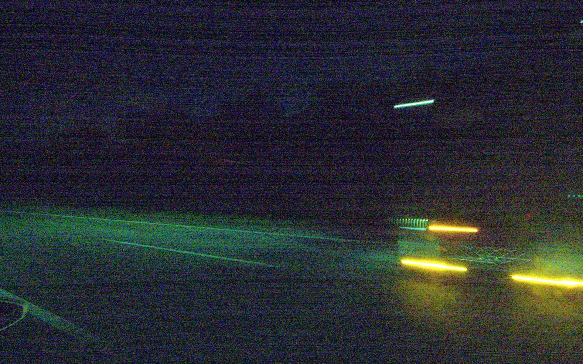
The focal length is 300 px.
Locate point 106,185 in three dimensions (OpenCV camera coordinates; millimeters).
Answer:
(-19695, -241, 31646)

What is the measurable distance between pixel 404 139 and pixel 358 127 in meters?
3.15

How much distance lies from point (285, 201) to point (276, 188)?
2.89 m

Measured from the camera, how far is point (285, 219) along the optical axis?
47.7ft

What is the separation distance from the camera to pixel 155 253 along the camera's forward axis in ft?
24.2

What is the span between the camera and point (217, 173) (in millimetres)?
26540

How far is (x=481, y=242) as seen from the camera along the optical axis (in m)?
4.81

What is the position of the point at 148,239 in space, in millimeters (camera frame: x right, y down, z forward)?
(-4626, 1593, 9584)

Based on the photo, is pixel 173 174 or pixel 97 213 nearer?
pixel 97 213

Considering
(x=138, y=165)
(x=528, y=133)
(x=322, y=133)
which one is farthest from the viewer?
(x=138, y=165)

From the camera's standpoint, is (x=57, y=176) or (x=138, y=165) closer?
(x=138, y=165)

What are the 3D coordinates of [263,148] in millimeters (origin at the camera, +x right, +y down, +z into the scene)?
(-2682, -3528, 28121)

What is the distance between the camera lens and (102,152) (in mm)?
37375

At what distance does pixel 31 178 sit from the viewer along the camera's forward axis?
1729 inches

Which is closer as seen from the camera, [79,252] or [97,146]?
[79,252]

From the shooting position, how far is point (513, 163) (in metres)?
4.64

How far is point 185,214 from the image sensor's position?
59.9ft

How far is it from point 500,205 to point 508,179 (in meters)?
0.41

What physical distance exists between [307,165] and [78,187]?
94.7 feet

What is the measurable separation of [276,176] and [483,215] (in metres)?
15.7

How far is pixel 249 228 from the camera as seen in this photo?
1256cm

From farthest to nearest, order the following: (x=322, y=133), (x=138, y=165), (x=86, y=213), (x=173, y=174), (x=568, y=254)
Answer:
(x=138, y=165) → (x=173, y=174) → (x=86, y=213) → (x=322, y=133) → (x=568, y=254)

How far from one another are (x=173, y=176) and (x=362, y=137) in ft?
63.7
